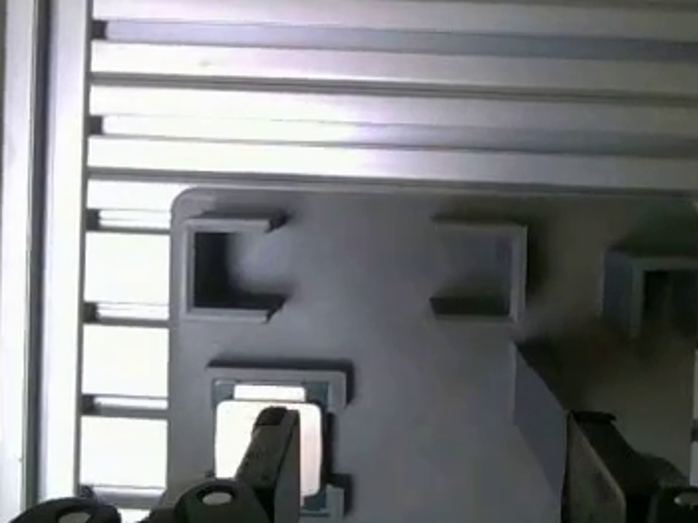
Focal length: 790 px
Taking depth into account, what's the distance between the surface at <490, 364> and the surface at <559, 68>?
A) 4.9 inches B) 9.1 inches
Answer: A
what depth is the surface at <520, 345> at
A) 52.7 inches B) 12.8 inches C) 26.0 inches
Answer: B
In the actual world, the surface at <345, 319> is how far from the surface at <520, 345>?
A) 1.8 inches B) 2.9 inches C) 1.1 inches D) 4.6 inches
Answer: B
